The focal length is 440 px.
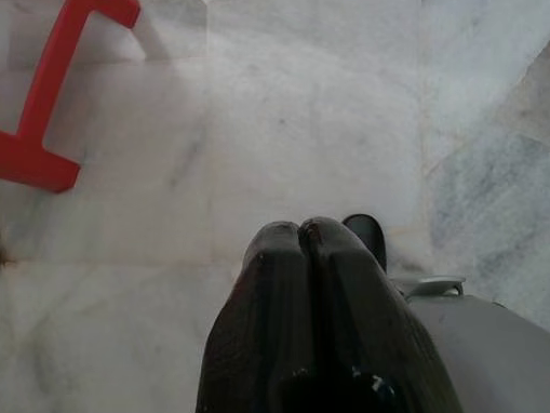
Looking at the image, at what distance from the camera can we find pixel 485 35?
0.62 m

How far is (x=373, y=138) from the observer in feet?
2.09

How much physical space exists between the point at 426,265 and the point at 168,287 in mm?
390

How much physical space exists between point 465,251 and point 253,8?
479 millimetres

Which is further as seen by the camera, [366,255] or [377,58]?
[377,58]

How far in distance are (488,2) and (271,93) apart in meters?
0.34

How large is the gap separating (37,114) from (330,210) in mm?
433

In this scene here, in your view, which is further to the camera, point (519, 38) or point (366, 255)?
point (519, 38)

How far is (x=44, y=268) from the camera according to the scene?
71.2 centimetres

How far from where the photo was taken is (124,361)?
68.9 centimetres

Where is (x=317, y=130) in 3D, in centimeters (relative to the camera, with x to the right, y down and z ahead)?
(6.3, -11.4, 64.8)

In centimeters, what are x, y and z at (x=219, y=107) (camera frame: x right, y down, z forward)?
(-8.5, -15.3, 66.9)

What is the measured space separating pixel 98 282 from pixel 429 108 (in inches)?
22.64

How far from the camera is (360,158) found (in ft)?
2.10

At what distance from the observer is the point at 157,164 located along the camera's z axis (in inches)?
26.89

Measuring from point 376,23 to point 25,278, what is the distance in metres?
0.69

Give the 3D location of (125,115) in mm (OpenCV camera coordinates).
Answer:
(-239, -147, 692)

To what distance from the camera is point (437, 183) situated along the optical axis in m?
0.63

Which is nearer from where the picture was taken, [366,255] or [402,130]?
[366,255]

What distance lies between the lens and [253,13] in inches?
26.08

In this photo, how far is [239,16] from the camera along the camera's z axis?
2.183 ft
